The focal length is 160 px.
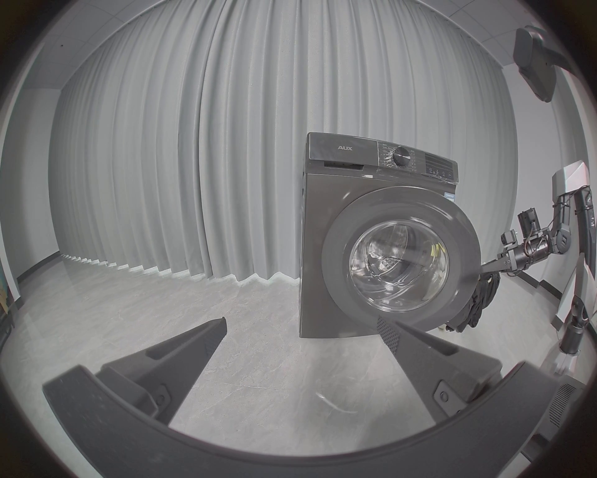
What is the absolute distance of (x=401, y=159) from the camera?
16.44 inches

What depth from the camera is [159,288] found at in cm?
94.8

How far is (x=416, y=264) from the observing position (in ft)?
1.856

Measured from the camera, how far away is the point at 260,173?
0.917m

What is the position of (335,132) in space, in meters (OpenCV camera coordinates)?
(0.226, -0.642, 0.859)

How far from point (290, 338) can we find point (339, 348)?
236 mm

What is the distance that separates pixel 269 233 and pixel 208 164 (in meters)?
0.598

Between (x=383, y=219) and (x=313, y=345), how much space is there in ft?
2.044

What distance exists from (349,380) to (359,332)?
23.6 cm

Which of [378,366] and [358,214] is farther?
[378,366]

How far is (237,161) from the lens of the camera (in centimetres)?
90.5

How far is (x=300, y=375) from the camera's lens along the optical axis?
529 mm

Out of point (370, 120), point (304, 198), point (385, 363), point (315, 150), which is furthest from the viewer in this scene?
point (370, 120)

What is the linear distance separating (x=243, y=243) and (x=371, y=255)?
82.5cm

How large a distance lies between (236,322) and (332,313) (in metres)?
0.512

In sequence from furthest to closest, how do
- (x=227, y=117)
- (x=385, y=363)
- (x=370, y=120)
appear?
1. (x=370, y=120)
2. (x=227, y=117)
3. (x=385, y=363)

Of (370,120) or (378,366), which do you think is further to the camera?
(370,120)

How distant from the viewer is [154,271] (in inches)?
44.16

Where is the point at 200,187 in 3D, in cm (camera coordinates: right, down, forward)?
(-61.6, -32.2, 90.8)

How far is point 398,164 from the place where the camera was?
0.428 meters

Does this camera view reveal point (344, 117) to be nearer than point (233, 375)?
No

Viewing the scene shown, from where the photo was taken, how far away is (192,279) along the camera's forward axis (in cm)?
110.7

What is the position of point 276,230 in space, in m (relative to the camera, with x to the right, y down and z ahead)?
(-0.146, -0.055, 1.085)
